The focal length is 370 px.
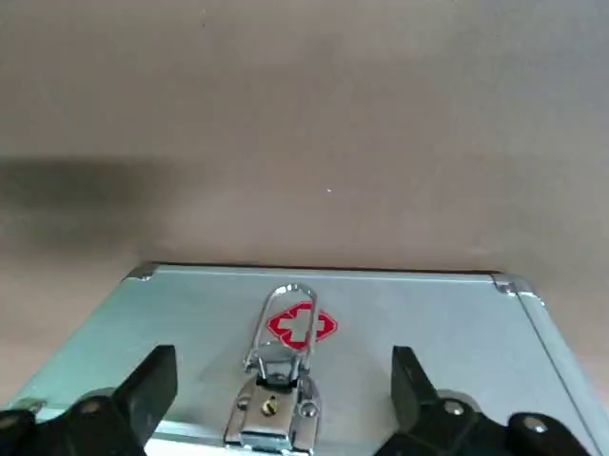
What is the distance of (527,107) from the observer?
167 millimetres

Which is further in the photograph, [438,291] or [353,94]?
[438,291]

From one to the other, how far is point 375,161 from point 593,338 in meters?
0.175

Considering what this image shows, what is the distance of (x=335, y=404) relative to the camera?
0.459 ft

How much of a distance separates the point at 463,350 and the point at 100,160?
0.221 metres

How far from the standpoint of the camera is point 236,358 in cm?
16.3

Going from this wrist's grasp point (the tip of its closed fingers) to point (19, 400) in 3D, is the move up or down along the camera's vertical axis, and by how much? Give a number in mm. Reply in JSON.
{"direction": "down", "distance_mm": 20}

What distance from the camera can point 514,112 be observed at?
0.169 metres

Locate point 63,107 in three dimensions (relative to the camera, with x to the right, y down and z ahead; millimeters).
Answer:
(-136, -71, 205)

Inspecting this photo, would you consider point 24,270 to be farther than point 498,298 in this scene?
Yes

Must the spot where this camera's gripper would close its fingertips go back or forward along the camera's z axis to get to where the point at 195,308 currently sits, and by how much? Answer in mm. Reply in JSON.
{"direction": "forward", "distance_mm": 41}

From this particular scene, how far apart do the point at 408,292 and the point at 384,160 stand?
0.071 meters

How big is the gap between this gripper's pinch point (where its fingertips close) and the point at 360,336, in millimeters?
36

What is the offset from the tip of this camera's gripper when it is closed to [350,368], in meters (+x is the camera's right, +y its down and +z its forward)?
(0.027, 0.006, -0.001)

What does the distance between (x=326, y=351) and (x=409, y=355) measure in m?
0.045

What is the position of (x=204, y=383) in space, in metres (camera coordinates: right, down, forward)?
(-0.042, 0.062, 0.153)

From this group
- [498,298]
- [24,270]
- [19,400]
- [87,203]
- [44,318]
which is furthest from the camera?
[44,318]

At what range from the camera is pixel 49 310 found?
0.296 metres

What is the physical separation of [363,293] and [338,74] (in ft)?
0.365

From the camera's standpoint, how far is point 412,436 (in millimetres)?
78

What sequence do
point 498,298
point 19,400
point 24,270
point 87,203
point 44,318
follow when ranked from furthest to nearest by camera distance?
point 44,318
point 24,270
point 87,203
point 498,298
point 19,400

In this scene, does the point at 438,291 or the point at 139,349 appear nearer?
the point at 139,349

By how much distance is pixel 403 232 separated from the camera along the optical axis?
20.9 centimetres

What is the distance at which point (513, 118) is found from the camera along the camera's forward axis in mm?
170

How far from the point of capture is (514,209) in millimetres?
192

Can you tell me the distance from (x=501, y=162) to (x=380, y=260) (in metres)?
0.083

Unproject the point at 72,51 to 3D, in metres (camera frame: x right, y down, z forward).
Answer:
(-0.120, -0.094, 0.189)
